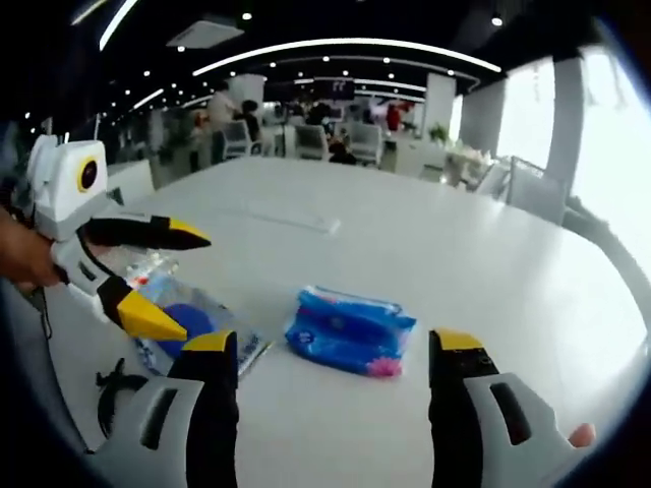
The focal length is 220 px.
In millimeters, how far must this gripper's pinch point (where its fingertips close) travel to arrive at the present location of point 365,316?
97

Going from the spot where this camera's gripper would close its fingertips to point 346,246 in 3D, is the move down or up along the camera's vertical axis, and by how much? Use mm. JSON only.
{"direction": "up", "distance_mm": 43}

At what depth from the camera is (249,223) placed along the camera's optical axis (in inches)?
17.77

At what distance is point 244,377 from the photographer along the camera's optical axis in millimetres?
178

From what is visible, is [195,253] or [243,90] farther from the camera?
[243,90]

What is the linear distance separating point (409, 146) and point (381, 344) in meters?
2.926

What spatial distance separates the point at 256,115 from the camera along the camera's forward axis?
2532 mm

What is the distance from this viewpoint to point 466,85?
3.462 metres

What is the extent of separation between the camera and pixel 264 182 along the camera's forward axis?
69.8cm

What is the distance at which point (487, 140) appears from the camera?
3.107 metres

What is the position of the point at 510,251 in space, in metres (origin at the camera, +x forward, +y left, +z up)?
(0.406, -0.455, -0.030)

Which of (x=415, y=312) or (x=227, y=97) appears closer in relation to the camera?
(x=415, y=312)

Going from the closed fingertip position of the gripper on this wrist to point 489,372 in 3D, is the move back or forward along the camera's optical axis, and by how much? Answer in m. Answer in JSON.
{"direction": "back", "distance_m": 0.079}

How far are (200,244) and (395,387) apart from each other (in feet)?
0.805

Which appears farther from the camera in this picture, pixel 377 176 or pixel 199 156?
pixel 199 156

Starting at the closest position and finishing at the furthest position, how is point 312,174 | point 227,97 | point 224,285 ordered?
point 224,285
point 312,174
point 227,97

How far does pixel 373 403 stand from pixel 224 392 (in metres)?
0.166

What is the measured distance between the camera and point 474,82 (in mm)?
3180

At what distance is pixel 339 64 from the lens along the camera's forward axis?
12.740 feet

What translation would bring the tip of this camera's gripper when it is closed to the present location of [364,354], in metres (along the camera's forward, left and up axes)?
(0.073, -0.025, -0.064)

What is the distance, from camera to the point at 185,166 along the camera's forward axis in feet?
12.648

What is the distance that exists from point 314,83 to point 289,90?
0.641 m

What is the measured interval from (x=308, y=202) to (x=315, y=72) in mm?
5266

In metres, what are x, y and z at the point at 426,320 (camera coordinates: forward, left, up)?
(0.252, -0.129, -0.108)

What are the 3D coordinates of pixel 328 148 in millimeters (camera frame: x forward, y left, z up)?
(2233, 20, 1000)

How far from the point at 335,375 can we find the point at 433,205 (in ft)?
1.881

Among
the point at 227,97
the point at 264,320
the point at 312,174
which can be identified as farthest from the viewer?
the point at 227,97
